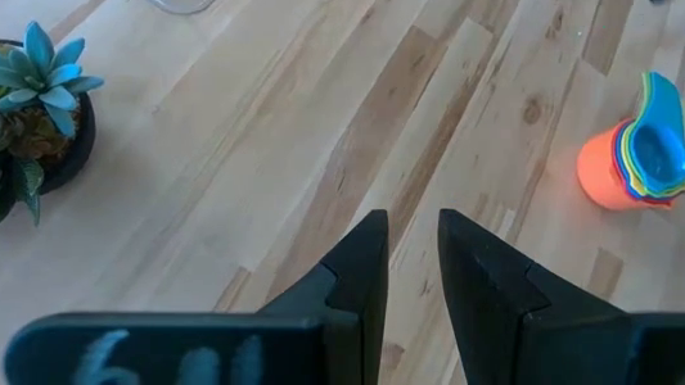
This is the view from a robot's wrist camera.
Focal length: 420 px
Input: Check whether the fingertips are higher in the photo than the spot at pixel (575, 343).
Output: Yes.
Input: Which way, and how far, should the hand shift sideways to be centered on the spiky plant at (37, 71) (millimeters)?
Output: 201 millimeters to the left or so.
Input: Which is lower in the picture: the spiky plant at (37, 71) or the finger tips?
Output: The finger tips are lower in the picture.
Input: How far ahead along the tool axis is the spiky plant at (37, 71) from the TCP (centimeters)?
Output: 13.5 centimeters from the fingertips.
